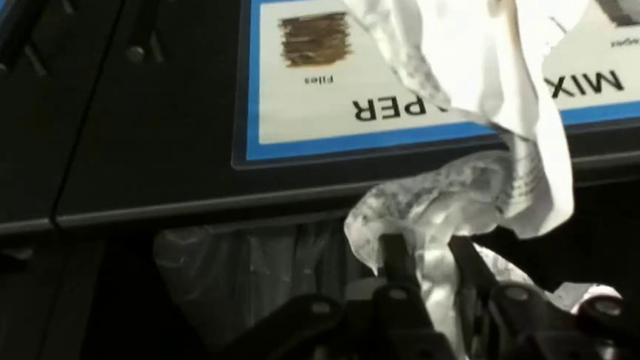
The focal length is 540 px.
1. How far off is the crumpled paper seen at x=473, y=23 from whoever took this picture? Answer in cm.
Roughly 14.0 centimeters
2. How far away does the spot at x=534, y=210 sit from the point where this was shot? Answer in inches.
Roughly 6.1 inches
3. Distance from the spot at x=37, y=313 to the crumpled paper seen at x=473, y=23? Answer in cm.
Roughly 23.7 centimeters
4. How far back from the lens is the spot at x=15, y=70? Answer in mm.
Roughly 360 millimeters
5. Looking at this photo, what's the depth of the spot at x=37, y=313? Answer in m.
Roughly 0.260 meters
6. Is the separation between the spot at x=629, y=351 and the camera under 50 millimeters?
No
